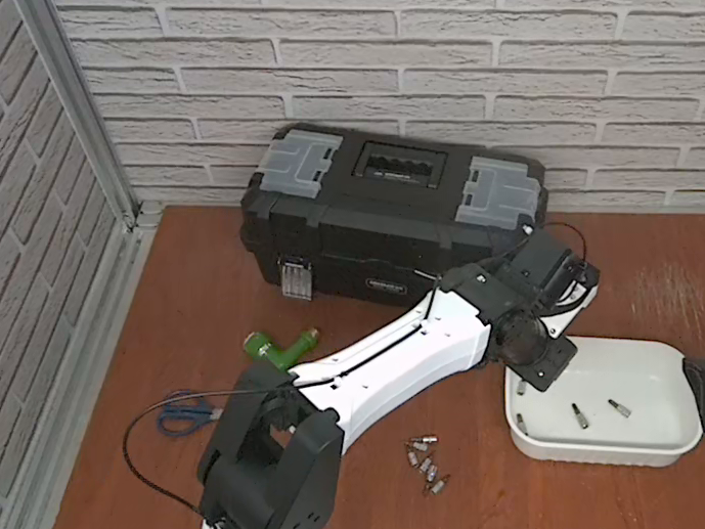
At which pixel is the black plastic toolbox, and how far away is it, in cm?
(404, 213), 98.2 cm
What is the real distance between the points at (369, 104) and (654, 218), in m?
0.500
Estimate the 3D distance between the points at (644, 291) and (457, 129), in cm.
37.7
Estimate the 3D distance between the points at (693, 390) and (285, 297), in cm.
61.5
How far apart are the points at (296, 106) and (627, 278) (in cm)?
56.6
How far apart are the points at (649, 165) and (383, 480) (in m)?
0.656
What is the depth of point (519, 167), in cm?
103.3
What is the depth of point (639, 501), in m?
0.916
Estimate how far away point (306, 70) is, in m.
1.063
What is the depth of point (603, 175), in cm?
121.2
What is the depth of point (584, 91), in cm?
109.2
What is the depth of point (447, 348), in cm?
61.0
